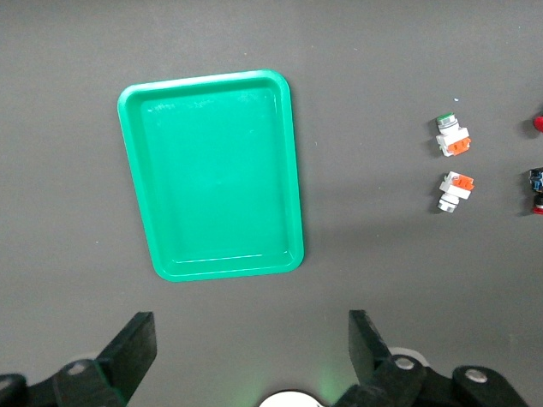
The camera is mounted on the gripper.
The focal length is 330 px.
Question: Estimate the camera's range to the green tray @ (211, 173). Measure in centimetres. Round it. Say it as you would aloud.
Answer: Fifty-six centimetres

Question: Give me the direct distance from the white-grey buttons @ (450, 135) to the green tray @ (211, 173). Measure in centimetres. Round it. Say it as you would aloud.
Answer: Thirty-eight centimetres

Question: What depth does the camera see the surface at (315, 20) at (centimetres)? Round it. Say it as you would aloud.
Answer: Forty-nine centimetres

